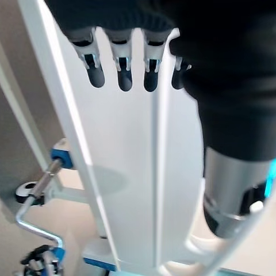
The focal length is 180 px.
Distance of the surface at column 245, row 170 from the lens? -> Maybe 6.3 cm.
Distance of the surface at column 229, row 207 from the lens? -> Maybe 7.5 cm.
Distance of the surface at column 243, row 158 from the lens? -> Maybe 6.1 cm.
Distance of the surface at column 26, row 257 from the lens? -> Maybe 30.1 cm.
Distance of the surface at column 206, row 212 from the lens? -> Maybe 8.8 cm.
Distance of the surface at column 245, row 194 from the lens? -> Maybe 6.9 cm.
